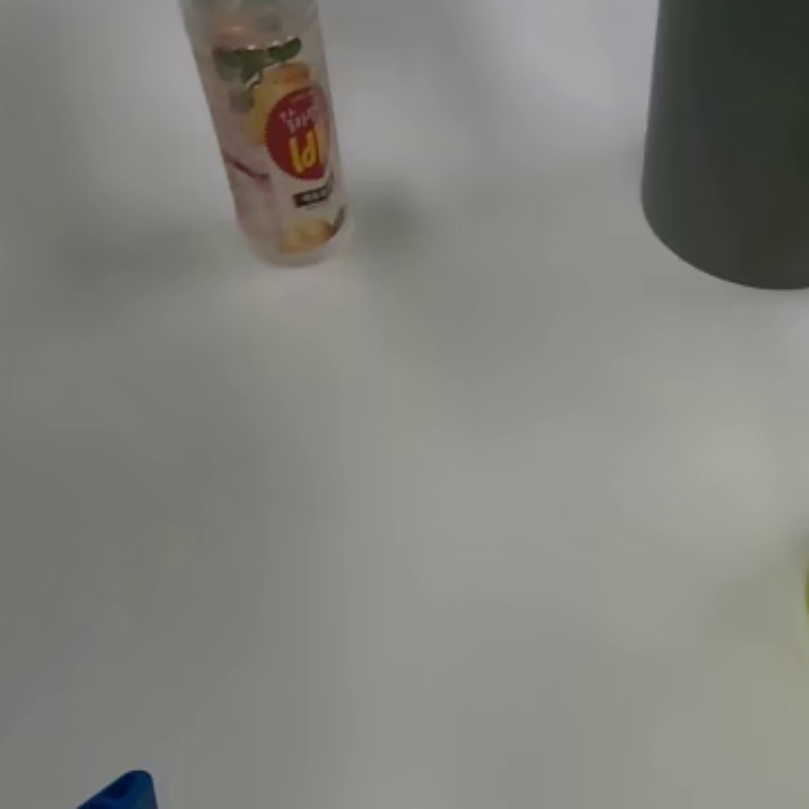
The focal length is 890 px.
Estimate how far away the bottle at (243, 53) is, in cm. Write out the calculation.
True size ~ 6.2 cm
Endpoints: (198, 63), (322, 38)
Size in pixels = sqrt((322 - 198)**2 + (63 - 38)**2) = 126 px
Depth = focal length * true size / size in pixels = 890 * 6.2 / 126 = 43.8 cm
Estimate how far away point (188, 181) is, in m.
0.565
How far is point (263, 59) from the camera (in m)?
0.419
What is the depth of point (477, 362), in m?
0.511
